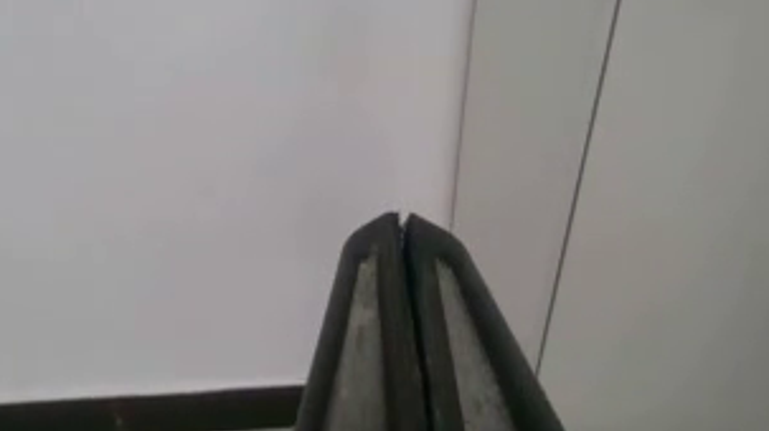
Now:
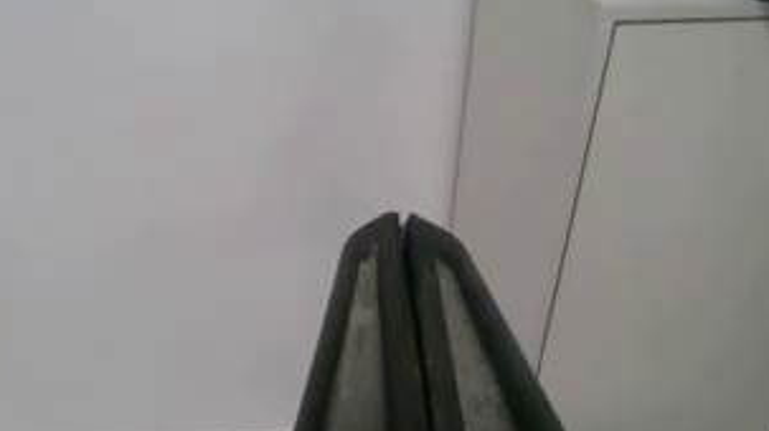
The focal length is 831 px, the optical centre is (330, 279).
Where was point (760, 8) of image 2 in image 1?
out of view
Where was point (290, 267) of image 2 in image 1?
[288, 192]
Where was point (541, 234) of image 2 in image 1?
[566, 113]
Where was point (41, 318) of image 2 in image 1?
[21, 249]
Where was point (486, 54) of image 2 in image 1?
out of view
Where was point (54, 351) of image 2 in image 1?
[35, 286]
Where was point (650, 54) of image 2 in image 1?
out of view
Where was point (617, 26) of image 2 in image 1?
out of view
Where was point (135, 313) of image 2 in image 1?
[122, 243]
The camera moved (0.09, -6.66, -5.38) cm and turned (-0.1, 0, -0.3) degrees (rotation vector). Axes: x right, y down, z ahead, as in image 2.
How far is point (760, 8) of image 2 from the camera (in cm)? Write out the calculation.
Same point in image 1: out of view, so can't triangulate
Estimated depth ~ 41.4 cm
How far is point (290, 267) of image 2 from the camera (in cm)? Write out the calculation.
Same point in image 1: (288, 192)
Lens distortion: small
With the camera's turn undone = (288, 192) rotated by (0.1, 0, 0.3) degrees = (288, 190)
Shift in y = 190 - 267 = -77 px
Pixels from centre = 190 - 279 = -89 px
Depth = (focal length * move down - pixels from centre * move ahead) / shift = (831 * (-6.66) - (-89) * (-5.38)) / (-77) = (-5534.46 - 478.82) / (-77) = -6013.28 / (-77) = 78.1 cm
